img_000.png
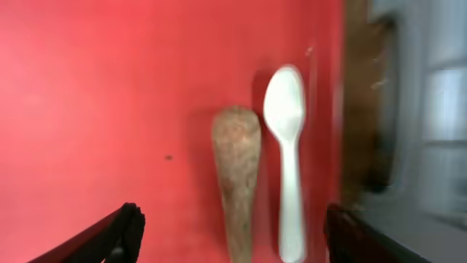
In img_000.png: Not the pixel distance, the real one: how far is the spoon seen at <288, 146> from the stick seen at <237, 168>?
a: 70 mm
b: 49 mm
b
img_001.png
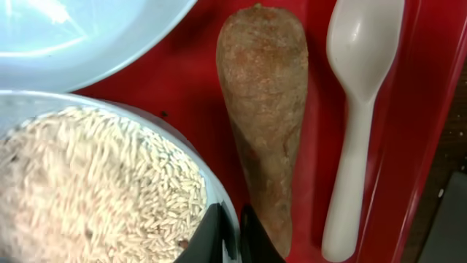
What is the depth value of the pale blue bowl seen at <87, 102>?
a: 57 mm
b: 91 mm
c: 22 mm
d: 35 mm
b
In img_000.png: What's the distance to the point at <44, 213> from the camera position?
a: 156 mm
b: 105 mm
a
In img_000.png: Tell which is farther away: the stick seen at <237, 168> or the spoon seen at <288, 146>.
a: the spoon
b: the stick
a
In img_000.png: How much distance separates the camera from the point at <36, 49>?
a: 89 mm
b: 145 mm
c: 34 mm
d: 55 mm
b
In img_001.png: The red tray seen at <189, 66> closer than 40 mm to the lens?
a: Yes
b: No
b
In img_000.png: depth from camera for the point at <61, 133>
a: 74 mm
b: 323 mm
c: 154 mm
c
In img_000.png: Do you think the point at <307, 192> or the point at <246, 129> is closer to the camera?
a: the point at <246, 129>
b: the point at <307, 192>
a
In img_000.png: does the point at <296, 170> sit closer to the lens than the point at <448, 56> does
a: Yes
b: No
a
